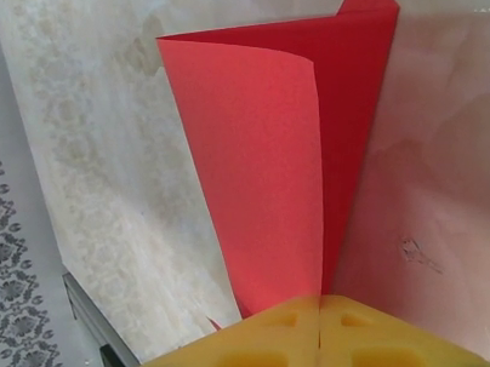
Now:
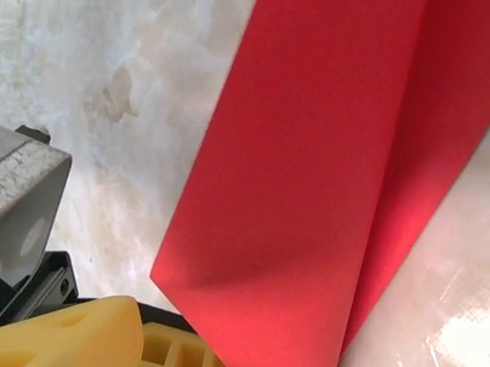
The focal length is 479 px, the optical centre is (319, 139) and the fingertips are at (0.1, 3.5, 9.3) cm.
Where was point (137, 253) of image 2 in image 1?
[189, 215]
